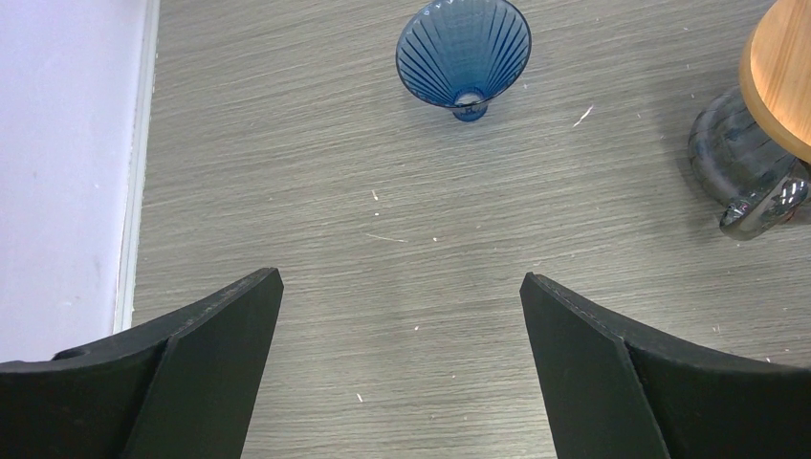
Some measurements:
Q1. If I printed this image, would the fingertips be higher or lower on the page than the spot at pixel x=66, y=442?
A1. higher

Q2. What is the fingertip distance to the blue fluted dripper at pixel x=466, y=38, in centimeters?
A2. 24.3 cm

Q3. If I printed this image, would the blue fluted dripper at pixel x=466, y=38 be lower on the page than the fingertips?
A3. no

